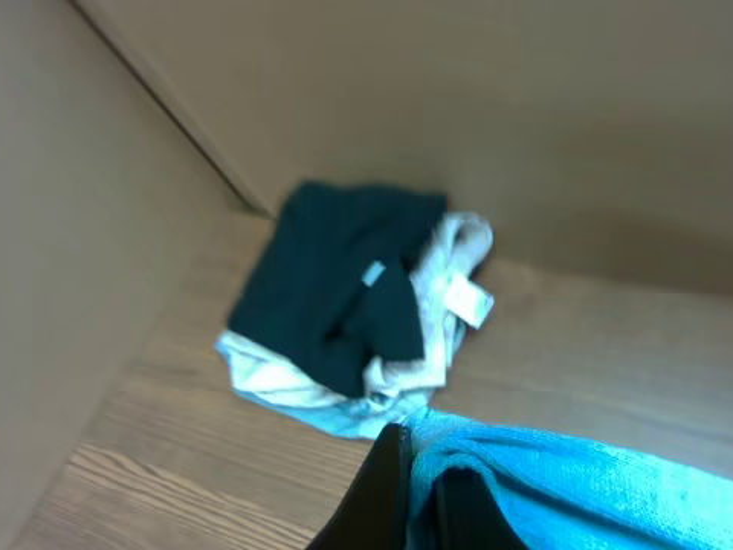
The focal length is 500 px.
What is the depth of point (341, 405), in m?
0.552
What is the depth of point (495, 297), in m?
0.633
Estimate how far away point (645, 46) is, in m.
0.334
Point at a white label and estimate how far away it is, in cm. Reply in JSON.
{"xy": [469, 300], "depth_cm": 55.1}
